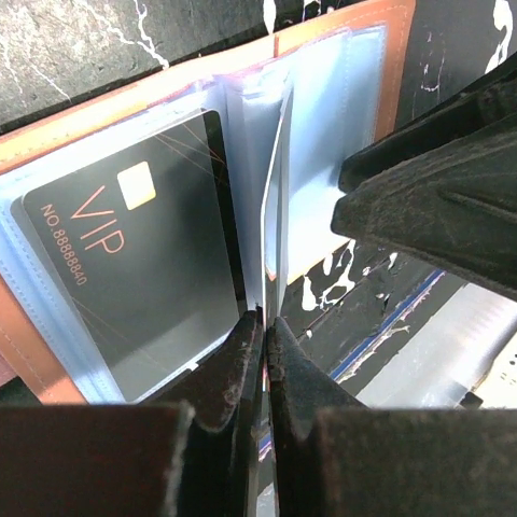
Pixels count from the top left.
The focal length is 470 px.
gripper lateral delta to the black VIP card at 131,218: 1.3 inches to the left
